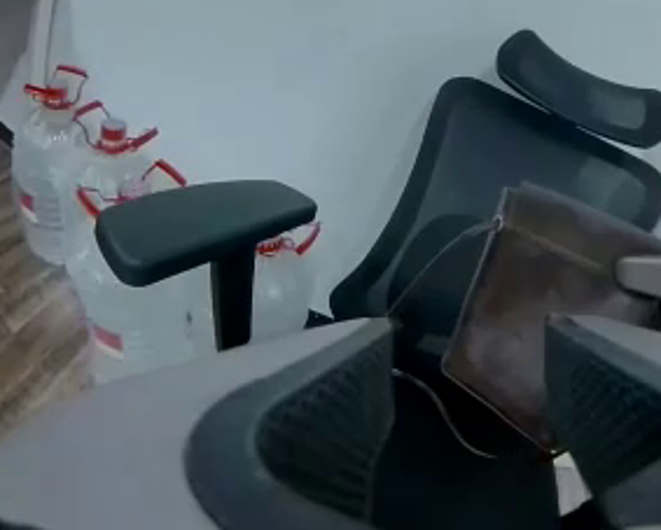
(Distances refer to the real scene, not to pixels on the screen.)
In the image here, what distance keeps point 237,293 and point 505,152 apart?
1.723 feet

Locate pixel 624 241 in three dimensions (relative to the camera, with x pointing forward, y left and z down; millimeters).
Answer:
(213, -221, -2)

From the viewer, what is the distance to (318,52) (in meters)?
0.712

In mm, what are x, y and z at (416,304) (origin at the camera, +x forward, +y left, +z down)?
(671, -156, 78)

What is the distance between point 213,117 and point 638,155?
1.054 meters

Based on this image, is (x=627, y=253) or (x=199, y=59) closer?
(x=627, y=253)

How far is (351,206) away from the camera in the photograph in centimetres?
88.7

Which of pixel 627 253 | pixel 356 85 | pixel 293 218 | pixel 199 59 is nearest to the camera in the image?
pixel 627 253

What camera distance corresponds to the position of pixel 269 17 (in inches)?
27.74

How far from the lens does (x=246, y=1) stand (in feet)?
2.303

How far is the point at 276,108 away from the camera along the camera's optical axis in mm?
820

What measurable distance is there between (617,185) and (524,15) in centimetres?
42.0

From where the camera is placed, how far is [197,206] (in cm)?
35.4

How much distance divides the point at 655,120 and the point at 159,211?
744 millimetres

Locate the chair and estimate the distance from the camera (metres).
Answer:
[472, 162], 0.625 metres

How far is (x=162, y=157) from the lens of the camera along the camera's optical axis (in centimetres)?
94.9

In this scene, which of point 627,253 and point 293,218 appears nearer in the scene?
point 627,253

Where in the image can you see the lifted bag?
(557,276)

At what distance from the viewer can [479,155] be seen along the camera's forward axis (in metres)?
0.620
